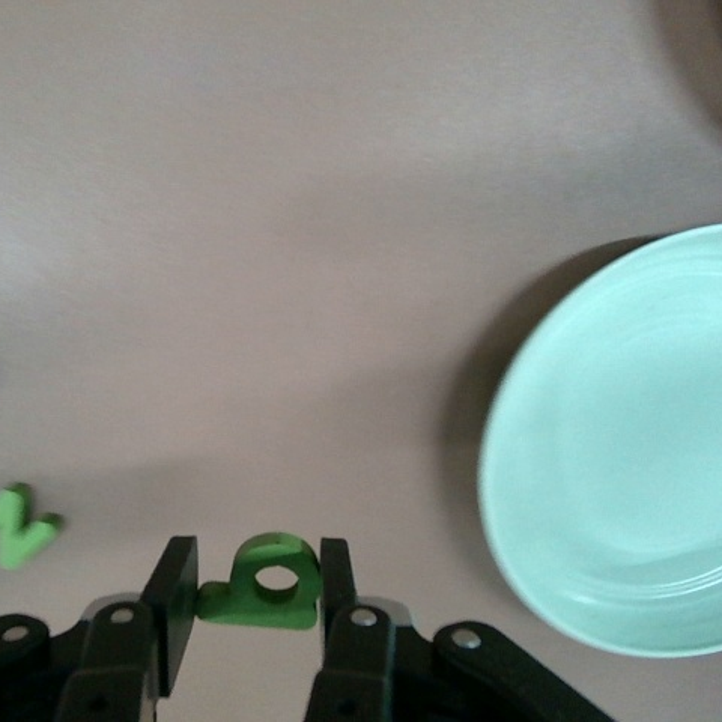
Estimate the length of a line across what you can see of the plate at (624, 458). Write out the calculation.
Physical size ≈ 17.9 cm
Edge pixels: (624, 256), (624, 652)
Size in the image = 652 − 256 = 396 px
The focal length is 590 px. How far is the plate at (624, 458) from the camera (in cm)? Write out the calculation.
Depth = focal length × physical size / size in the image = 590 × 17.9 / 396 = 26.7 cm
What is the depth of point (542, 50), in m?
0.23
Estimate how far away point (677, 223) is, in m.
0.25
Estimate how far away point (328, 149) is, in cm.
23.9
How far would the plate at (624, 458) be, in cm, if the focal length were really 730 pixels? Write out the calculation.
Depth = focal length × physical size / size in the image = 730 × 17.9 / 396 = 33.0 cm
